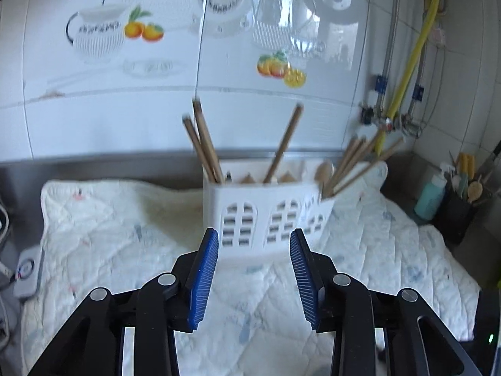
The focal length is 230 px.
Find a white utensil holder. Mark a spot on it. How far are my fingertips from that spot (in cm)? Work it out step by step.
Where the fingertips would meet: pixel (253, 236), depth ≈ 13.1 cm
White utensil holder: pixel (255, 218), depth ≈ 28.8 cm
Ahead = object depth - fingertip depth = 28.8 - 13.1 = 15.7 cm
Right of the fingertips ≈ 0.2 cm
Down from the fingertips ≈ 1.9 cm
Total distance = sqrt(ahead^2 + right^2 + down^2) = sqrt(15.7^2 + 0.2^2 + 1.9^2) = 15.8 cm
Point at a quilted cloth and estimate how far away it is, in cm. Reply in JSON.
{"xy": [255, 362], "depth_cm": 19.7}
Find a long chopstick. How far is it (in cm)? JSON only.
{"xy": [187, 121], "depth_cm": 19.3}
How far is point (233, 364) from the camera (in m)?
0.19
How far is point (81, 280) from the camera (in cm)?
23.7
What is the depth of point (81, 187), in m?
0.32
